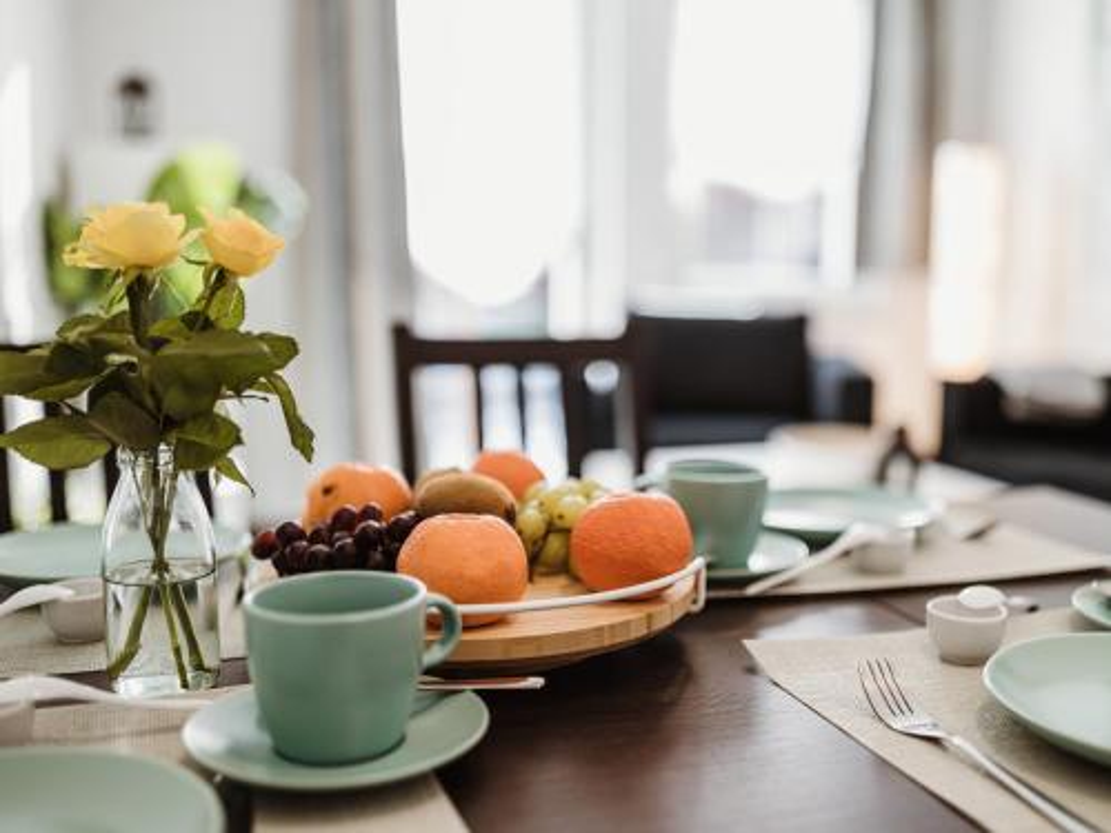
Who's closer to the camera, the bunch of grapes seen at (336,543) or the mint green saucer seen at (263,767)?
Answer: mint green saucer
What's the distance from my viewpoint to the mint green cup seen at (341,660) (cm)? No need to be exact.
Answer: 84
Is the fabric placemat seen at (949,565) in front of the glass vase, as seen from the camera? Yes or no?
Answer: No.
Give the depth of the fruit bowl seen at (574,623) relative to the camera. Measure in cm. No need to be exact.
Answer: 101
